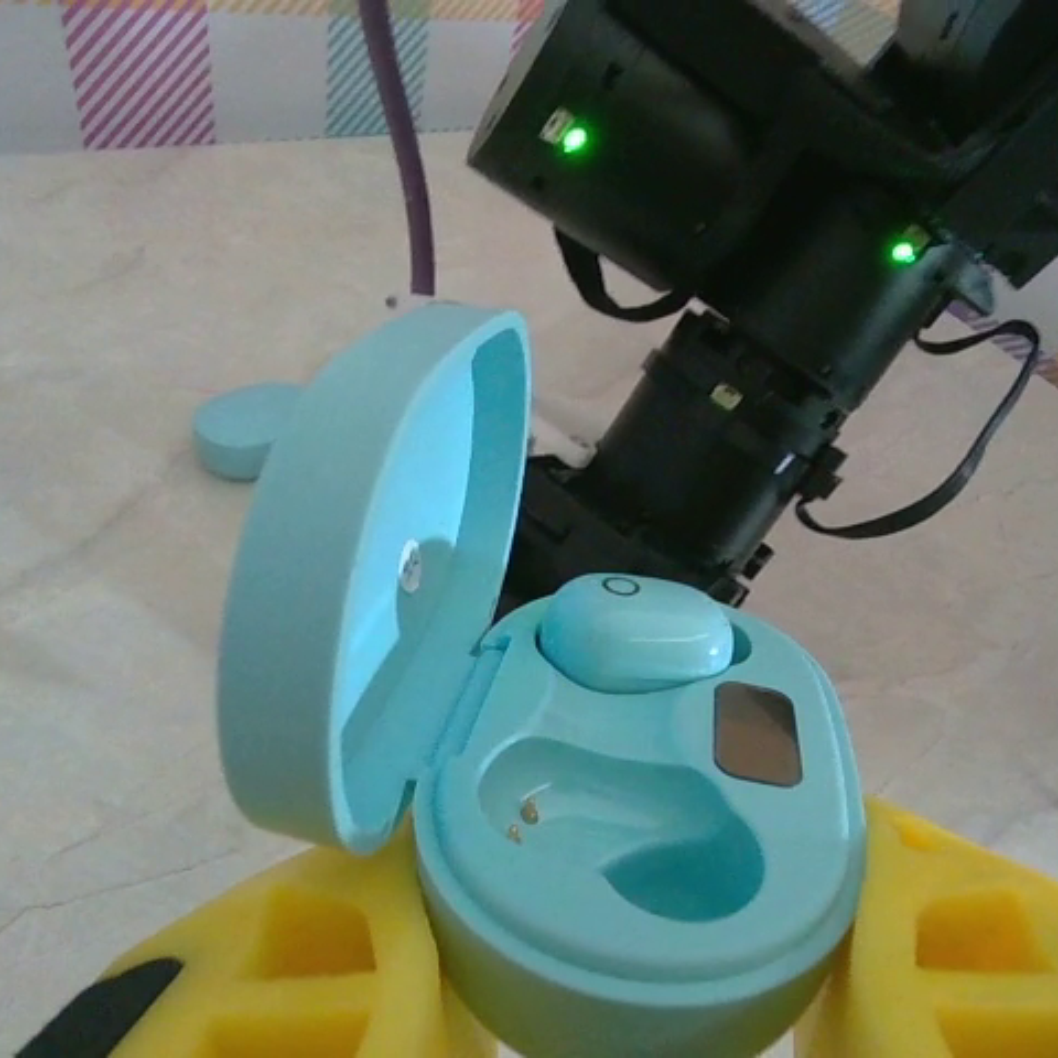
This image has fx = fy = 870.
Operator: If the lid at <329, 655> were nudged slightly to the left from the camera's view, would the lid and the earbud at <618, 633> end up further apart or closer together?
Robot: further apart
Operator: Want the lid farther from the image centre? Push it from which side, left or right?
Robot: right
